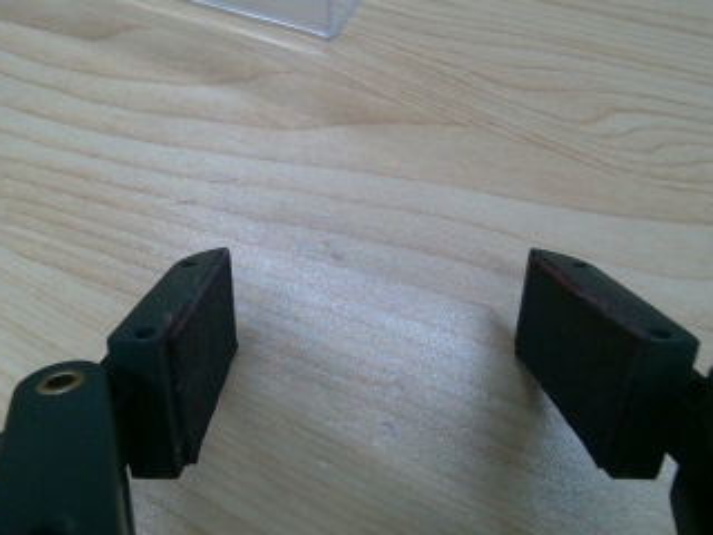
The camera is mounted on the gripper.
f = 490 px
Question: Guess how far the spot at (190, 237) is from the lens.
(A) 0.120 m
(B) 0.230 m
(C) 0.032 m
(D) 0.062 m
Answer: (A)

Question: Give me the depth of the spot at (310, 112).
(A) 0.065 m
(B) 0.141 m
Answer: (B)

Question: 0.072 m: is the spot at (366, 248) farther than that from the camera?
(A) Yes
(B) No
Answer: (A)

